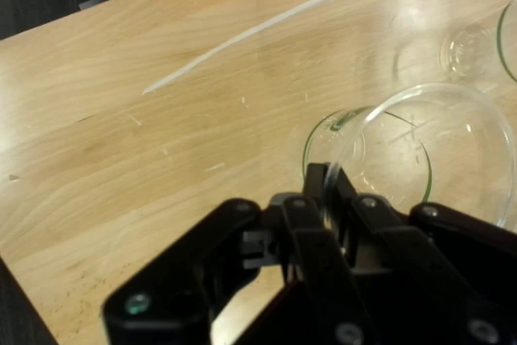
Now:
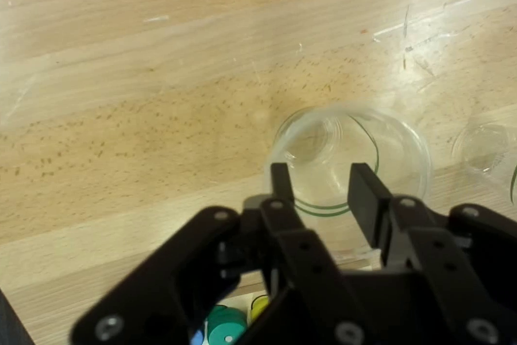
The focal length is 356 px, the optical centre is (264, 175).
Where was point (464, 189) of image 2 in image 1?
hidden
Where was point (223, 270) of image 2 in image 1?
on the gripper
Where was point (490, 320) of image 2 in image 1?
on the gripper
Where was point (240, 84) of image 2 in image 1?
hidden
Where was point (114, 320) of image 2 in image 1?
on the gripper
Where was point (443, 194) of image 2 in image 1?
hidden
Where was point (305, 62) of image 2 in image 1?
hidden
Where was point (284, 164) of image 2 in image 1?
moved
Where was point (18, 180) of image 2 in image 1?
hidden
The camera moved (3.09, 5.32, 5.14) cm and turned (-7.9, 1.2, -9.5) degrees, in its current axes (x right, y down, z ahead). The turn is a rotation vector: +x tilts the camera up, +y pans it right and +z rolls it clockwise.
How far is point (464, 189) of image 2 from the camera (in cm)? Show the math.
Same point in image 1: hidden, so can't triangulate
Depth by eye ≈ 33.7 cm
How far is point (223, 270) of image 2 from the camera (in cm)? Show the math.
Same point in image 1: it moves with the camera, so can't triangulate
Depth by eye ≈ 11.7 cm
